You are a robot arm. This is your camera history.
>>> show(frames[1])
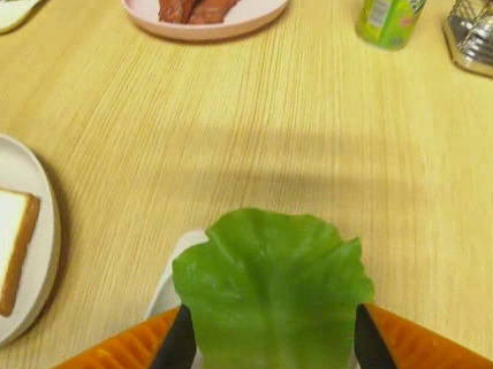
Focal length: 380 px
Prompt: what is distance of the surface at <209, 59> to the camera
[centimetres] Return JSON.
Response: {"value_cm": 34.1}

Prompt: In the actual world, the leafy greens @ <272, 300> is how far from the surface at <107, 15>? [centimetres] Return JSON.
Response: {"value_cm": 40.1}

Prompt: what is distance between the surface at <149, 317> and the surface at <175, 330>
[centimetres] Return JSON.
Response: {"value_cm": 10.0}

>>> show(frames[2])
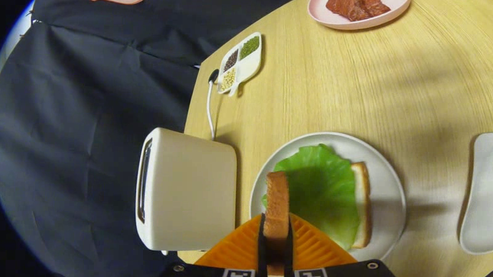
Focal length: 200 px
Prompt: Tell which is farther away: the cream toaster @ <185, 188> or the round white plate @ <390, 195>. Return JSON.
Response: {"value": "cream toaster"}

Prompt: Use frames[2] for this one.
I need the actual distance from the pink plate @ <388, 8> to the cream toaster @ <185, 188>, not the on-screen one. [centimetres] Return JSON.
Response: {"value_cm": 42.6}

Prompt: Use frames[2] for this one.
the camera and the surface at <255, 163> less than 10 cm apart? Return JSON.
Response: {"value": false}

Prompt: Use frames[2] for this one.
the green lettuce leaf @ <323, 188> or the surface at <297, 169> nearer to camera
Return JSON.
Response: {"value": "green lettuce leaf @ <323, 188>"}

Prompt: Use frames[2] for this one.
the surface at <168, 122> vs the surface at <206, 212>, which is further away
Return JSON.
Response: {"value": "surface at <168, 122>"}

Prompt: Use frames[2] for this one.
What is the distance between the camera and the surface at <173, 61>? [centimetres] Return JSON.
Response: {"value_cm": 89.4}

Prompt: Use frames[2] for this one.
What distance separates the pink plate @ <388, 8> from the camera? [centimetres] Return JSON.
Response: {"value_cm": 17.3}

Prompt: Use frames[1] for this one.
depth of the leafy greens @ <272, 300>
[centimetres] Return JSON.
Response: {"value_cm": 19.1}

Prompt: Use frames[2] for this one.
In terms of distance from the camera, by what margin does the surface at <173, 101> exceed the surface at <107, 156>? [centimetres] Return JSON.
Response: {"value_cm": 20.8}

